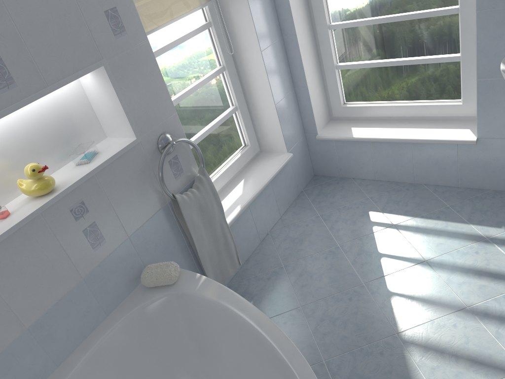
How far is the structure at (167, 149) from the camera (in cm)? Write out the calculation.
Edges: (171, 135), (171, 199)
Real size ≈ 29.4 cm
Apparent size = 199 - 135 = 64 px
Focal length ≈ 440 px
Depth = focal length × real size / apparent size = 440 × 29.4 / 64 = 202.1 cm
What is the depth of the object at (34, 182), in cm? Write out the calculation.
Edges: (16, 182), (55, 182)
Real size ≈ 13.9 cm
Apparent size = 55 - 16 = 39 px
Depth = focal length × real size / apparent size = 440 × 13.9 / 39 = 156.8 cm
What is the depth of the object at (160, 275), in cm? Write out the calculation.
Edges: (140, 277), (179, 271)
Real size ≈ 16.9 cm
Apparent size = √((179 - 140)² + (277 - 271)²) = 39 px
Depth = focal length × real size / apparent size = 440 × 16.9 / 39 = 190.7 cm
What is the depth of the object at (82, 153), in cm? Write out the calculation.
Edges: (72, 160), (96, 146)
Real size ≈ 11.5 cm
Apparent size = √((96 - 72)² + (160 - 146)²) = 28 px
Depth = focal length × real size / apparent size = 440 × 11.5 / 28 = 180.7 cm
